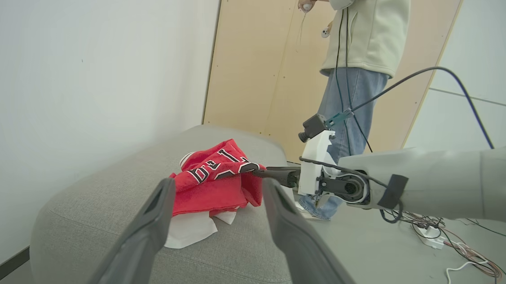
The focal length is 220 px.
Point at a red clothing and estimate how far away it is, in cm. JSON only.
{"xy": [217, 188], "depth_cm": 40.3}
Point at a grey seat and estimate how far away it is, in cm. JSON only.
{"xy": [221, 279], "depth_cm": 38.1}
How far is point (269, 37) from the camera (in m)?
2.00
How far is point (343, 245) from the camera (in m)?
1.12
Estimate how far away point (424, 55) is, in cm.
176.4
